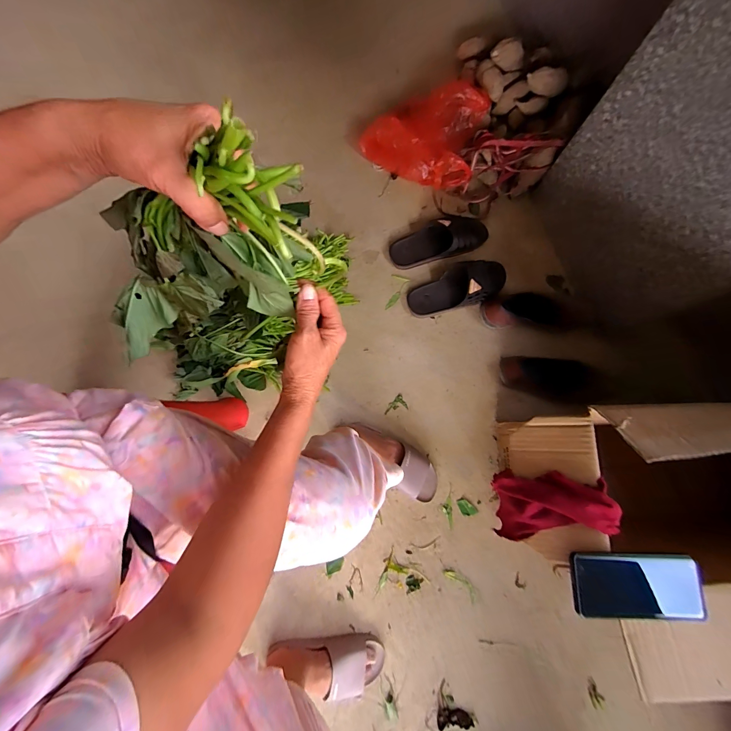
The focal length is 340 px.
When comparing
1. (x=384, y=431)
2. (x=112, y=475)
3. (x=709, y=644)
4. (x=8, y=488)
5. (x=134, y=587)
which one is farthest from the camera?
(x=384, y=431)

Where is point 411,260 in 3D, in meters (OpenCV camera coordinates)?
(0.120, -0.276, 0.885)

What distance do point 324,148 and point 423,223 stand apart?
0.363m

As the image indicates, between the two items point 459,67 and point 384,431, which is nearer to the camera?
point 384,431

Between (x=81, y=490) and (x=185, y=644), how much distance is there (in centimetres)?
13.6

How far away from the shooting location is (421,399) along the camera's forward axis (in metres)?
0.828

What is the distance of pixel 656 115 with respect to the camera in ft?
1.924

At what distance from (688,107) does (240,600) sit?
0.894m

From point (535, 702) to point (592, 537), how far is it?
50.6 cm

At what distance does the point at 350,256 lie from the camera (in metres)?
0.871

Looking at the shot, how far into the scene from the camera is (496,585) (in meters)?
0.753

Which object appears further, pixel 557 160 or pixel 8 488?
pixel 557 160

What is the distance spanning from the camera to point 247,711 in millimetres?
350

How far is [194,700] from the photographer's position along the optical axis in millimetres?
223

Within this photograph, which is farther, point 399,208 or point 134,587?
point 399,208

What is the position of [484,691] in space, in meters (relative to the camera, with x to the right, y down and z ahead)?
(0.248, 0.678, 0.700)

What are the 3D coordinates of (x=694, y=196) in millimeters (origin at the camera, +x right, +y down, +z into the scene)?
(555, -285, 568)

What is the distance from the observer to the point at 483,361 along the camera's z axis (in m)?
0.849

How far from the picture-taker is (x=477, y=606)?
29.00 inches

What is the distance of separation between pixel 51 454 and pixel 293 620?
0.683 meters

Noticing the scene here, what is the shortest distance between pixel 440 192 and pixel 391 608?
1.040 meters

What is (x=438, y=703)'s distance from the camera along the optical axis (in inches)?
27.23

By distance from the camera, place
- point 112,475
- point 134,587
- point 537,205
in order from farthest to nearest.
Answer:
point 537,205, point 134,587, point 112,475
